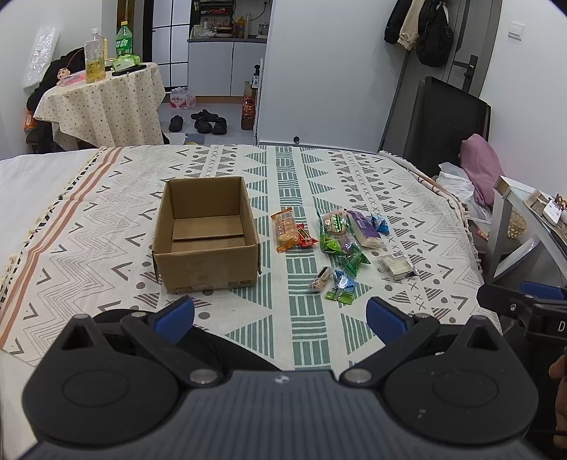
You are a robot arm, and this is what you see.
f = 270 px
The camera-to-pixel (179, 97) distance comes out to 7.5ft.
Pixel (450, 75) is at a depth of 3.2ft.
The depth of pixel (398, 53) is 4.3ft.
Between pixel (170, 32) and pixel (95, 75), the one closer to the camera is pixel (95, 75).
